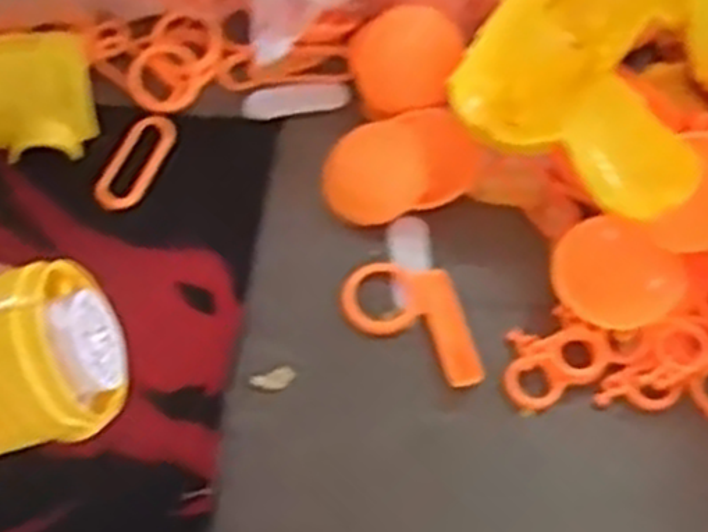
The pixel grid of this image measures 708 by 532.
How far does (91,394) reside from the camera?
1.168ft

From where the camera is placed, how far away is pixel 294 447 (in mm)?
460

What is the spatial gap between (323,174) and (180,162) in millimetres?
73

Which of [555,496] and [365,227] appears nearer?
[555,496]

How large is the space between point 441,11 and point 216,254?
0.163 metres

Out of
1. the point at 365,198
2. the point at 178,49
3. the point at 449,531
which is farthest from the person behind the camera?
the point at 178,49

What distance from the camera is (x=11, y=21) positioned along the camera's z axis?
22.02 inches

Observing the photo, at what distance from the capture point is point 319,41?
55.0 cm

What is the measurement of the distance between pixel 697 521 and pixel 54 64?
1.207 ft

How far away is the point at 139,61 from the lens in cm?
55.5

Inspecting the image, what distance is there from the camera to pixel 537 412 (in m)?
0.458

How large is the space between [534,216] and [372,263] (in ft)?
0.265

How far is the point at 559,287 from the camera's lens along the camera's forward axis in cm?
46.5

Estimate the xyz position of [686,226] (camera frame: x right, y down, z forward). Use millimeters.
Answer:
(140, -16, 441)

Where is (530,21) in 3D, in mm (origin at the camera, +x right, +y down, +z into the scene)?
(84, -115, 507)

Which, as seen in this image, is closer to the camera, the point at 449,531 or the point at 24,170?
the point at 449,531

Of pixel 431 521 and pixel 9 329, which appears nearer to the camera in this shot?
pixel 9 329

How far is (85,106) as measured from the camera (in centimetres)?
54.0

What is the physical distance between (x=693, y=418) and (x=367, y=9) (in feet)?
0.852

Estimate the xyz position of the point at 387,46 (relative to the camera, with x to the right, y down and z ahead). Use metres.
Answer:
(0.017, -0.107, 0.527)

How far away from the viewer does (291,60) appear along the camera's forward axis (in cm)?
55.2

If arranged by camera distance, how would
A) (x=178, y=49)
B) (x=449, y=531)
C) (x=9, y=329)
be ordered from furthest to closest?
(x=178, y=49), (x=449, y=531), (x=9, y=329)

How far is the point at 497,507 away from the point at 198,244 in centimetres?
18.9
